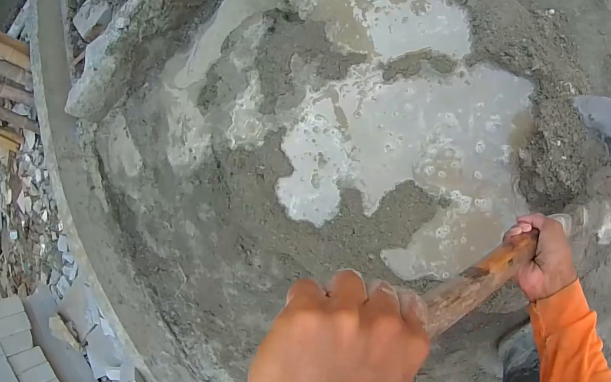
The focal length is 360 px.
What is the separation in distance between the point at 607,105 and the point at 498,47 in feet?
0.910

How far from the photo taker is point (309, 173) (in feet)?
2.851

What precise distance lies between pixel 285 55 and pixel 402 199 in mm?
446

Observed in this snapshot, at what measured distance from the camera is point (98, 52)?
3.367 feet

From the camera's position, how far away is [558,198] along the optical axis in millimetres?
627

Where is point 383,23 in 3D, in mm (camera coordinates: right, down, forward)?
(172, -391, 767)

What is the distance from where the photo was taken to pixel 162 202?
123.6cm

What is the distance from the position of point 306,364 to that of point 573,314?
0.315 metres

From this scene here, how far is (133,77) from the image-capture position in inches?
46.09

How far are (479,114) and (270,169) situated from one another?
1.678 feet

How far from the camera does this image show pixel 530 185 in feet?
2.221

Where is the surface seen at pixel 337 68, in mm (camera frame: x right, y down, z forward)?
(70, -287, 815)

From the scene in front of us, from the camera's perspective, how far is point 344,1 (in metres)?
0.795

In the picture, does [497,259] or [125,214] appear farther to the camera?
[125,214]

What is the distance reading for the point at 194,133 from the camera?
1.154 metres

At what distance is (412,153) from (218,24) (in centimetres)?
78.4

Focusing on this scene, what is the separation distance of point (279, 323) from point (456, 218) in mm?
701

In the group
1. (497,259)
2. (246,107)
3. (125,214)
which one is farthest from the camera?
(125,214)

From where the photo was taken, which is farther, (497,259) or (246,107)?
(246,107)

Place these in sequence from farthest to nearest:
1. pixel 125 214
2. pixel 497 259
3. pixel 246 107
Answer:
pixel 125 214, pixel 246 107, pixel 497 259

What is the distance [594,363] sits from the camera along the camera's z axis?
0.256 metres

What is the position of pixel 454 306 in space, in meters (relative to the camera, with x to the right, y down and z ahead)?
(0.108, 0.088, 0.244)
